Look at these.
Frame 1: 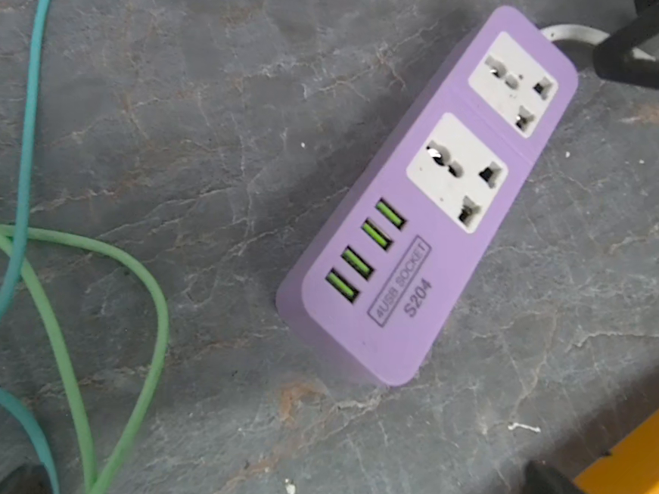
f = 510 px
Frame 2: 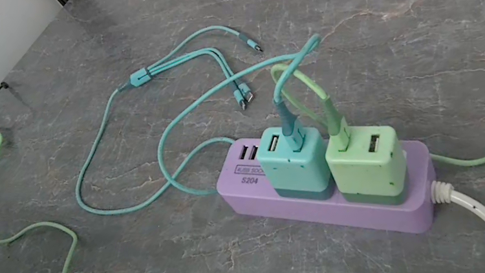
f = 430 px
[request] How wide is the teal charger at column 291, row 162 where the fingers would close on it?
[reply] 4.1 cm.
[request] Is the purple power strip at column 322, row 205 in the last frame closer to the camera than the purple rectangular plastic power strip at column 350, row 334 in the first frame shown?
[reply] No.
